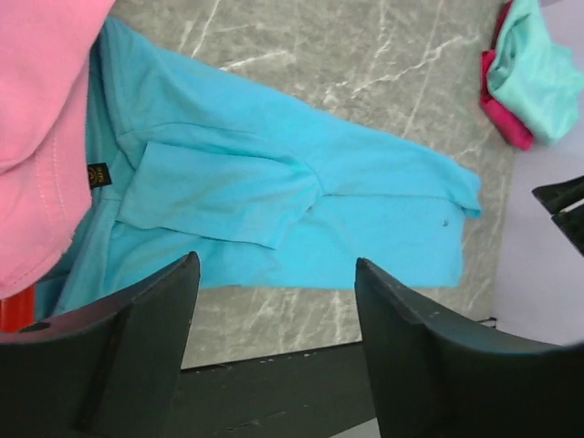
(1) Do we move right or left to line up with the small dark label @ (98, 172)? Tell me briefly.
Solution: For alignment with the small dark label @ (98, 172), the direction of travel is left.
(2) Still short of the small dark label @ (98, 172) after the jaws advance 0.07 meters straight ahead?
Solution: Yes.
